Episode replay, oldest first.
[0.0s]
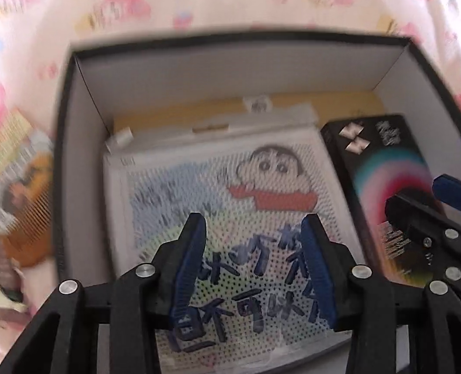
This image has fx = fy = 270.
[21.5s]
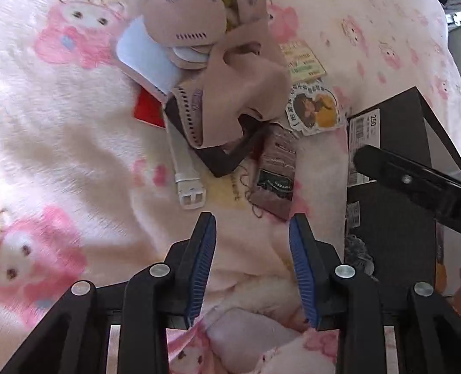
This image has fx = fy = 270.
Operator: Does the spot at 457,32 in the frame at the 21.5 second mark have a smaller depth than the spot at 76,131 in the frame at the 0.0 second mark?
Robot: No
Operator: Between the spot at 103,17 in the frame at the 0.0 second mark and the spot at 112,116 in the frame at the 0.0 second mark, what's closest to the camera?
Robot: spot at 112,116 in the frame at the 0.0 second mark
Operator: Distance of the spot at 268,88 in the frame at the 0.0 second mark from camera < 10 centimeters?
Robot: No
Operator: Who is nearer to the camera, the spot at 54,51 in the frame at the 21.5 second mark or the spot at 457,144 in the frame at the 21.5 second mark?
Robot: spot at 54,51 in the frame at the 21.5 second mark
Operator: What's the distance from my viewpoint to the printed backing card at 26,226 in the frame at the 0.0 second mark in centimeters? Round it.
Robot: 18
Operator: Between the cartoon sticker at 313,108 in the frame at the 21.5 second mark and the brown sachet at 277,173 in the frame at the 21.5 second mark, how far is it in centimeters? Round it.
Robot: 9
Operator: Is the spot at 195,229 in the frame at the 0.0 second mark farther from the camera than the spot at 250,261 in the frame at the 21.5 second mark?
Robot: No
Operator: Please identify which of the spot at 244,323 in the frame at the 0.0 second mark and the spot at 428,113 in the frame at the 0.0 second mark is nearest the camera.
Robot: spot at 244,323 in the frame at the 0.0 second mark
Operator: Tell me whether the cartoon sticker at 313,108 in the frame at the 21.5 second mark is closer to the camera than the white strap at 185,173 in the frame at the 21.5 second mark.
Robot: No
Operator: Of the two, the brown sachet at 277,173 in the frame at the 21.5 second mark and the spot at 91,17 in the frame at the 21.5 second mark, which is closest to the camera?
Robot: spot at 91,17 in the frame at the 21.5 second mark
